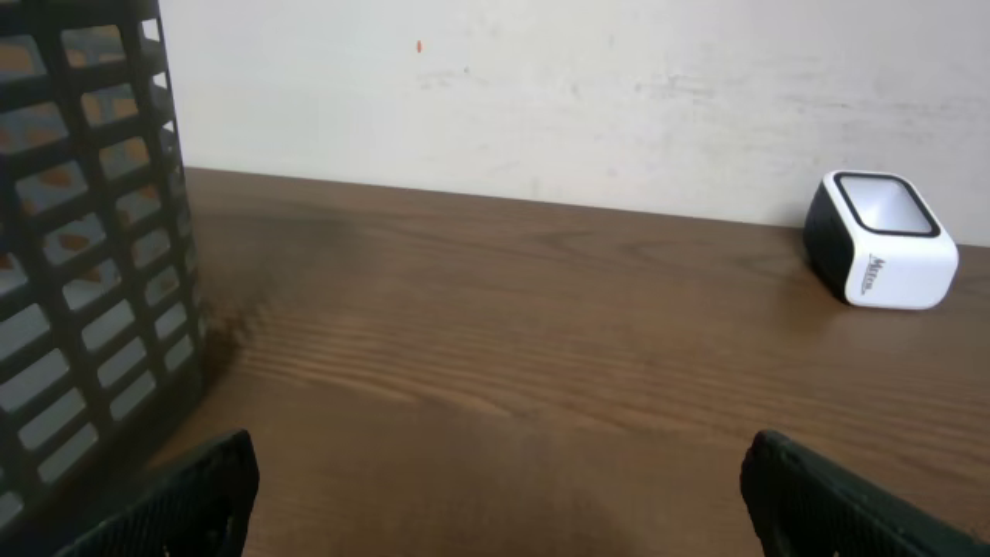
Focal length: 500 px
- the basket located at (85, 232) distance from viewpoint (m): 0.205
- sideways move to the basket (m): 0.169 to the left
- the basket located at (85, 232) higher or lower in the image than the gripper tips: higher
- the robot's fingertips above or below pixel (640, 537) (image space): above
